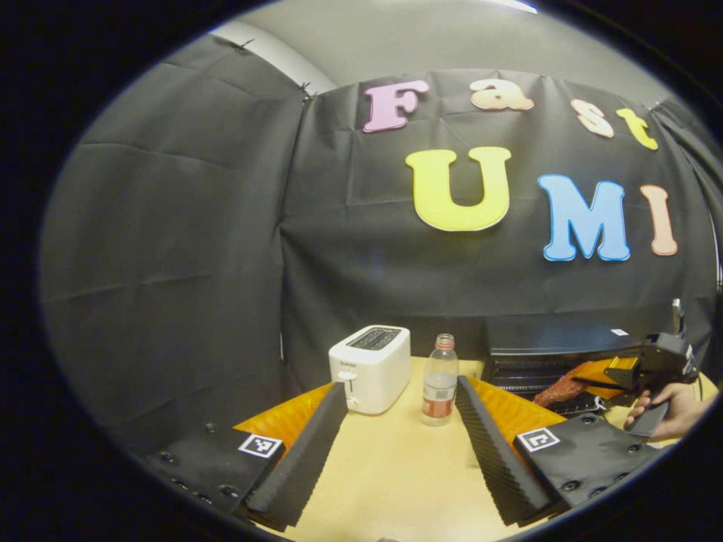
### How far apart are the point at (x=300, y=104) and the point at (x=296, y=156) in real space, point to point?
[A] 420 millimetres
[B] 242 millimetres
A

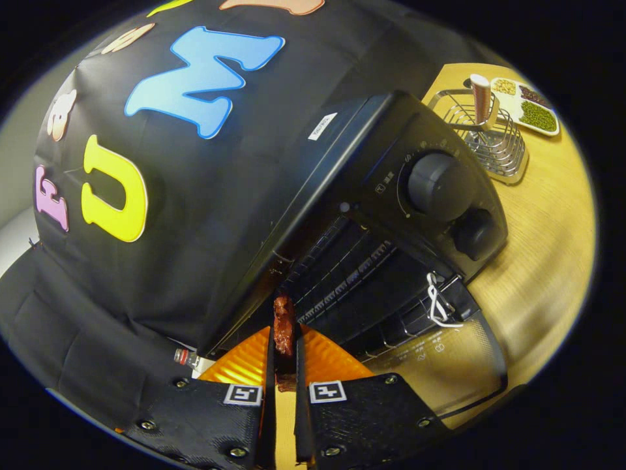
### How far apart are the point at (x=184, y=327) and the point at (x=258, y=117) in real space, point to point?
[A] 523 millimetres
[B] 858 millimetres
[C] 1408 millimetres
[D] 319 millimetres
B

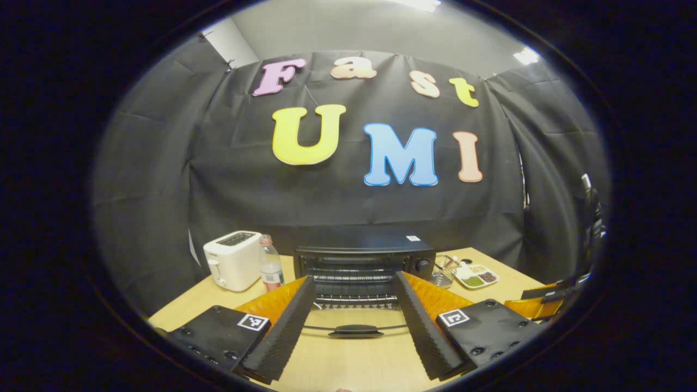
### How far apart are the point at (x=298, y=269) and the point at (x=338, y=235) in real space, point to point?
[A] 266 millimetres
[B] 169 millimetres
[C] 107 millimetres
B

